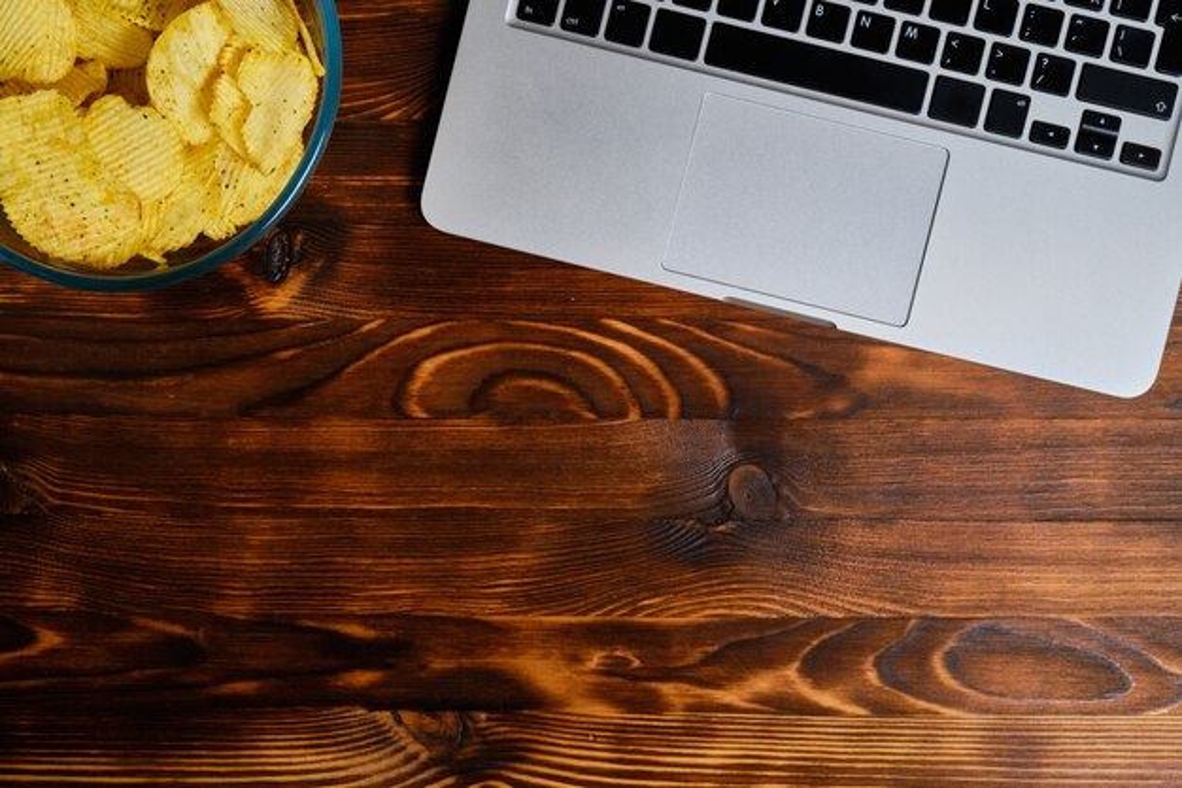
The estimated distance from the potato chip near (x=276, y=104) to the keyboard key near (x=816, y=68) is 0.218 m.
Measured from the camera, the potato chip near (x=276, y=104) is 0.728 m away.
From where the picture was taken, the keyboard key near (x=816, y=68) is about 0.751 m away.
From where the picture was taken, the point at (x=236, y=159) is about 0.740 m away.
In camera coordinates, the point at (x=535, y=639) has a depth of 0.803 m.
